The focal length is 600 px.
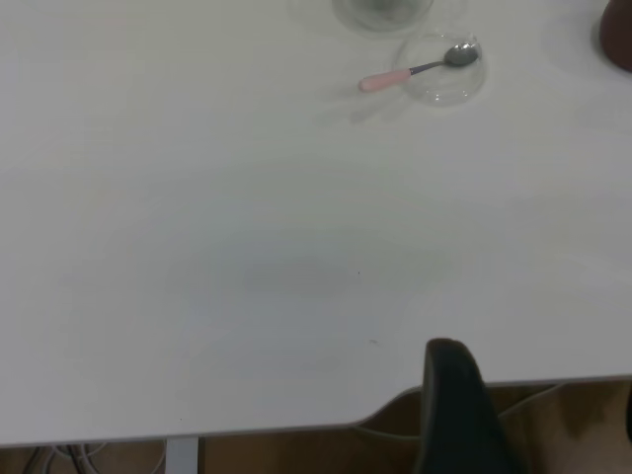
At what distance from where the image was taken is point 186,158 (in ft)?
1.781

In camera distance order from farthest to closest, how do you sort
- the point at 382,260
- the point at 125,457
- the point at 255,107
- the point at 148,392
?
the point at 125,457 → the point at 255,107 → the point at 382,260 → the point at 148,392

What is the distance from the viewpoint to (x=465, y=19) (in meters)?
0.616

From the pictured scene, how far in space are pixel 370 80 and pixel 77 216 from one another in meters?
0.294

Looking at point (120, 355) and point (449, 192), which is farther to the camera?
point (449, 192)

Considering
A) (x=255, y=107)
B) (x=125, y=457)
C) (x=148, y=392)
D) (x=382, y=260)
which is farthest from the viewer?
(x=125, y=457)

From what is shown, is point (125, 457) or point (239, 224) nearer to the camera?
point (239, 224)

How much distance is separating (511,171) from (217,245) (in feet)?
0.872

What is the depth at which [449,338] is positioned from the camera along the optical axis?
476 mm

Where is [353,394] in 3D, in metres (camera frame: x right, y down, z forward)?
(0.023, 0.113, 0.456)

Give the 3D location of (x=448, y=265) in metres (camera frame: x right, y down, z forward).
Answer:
(0.104, 0.017, 0.502)

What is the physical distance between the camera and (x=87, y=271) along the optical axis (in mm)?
495

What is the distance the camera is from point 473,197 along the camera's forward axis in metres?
0.529

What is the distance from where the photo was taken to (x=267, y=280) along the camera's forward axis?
49.4 cm

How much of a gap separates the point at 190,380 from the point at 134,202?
16.5cm

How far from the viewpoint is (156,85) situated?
577mm

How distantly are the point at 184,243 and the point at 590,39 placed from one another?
442 mm

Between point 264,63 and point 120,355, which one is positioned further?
point 264,63

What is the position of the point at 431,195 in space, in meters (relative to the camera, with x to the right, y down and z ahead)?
(0.095, -0.043, 0.530)

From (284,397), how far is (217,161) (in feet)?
0.717

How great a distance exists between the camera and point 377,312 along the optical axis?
48.3cm

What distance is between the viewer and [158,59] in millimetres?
590

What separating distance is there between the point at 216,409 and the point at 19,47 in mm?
407
